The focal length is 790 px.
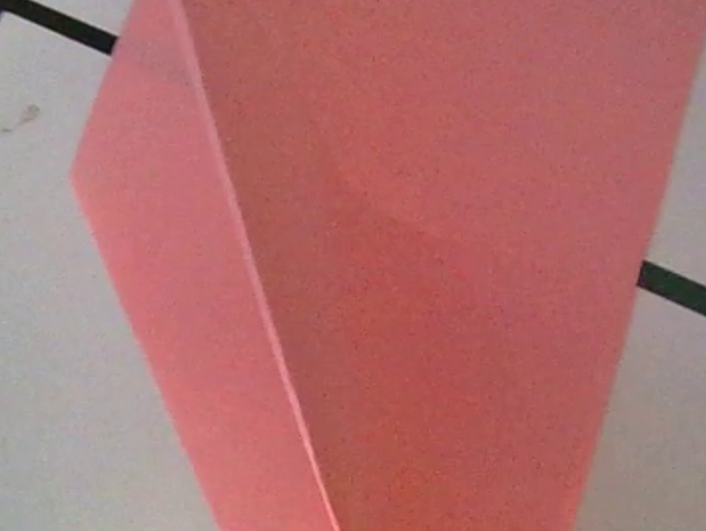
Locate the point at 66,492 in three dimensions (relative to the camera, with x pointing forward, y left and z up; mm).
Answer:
(127, 47, -37)

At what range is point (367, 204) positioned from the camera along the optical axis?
0.124 meters

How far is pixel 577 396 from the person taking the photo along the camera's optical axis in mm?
110

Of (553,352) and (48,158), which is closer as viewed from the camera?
(553,352)

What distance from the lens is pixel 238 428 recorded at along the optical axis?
0.123 meters

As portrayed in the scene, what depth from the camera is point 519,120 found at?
121 millimetres

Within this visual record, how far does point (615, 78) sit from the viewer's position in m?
0.119

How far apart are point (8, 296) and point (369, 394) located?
7.0cm

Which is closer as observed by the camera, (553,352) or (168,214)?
(553,352)

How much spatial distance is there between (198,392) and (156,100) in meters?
0.053

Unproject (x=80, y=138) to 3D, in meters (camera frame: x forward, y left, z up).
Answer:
(0.145, 0.049, 0.023)

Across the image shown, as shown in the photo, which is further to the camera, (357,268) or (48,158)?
(48,158)

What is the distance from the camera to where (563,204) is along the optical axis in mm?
116

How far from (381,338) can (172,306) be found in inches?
1.46

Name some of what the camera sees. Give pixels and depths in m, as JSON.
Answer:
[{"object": "paper", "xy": [453, 146], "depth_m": 0.122}]

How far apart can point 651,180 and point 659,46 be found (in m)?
0.021

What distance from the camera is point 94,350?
133mm

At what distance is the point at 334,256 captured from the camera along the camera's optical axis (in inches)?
4.87
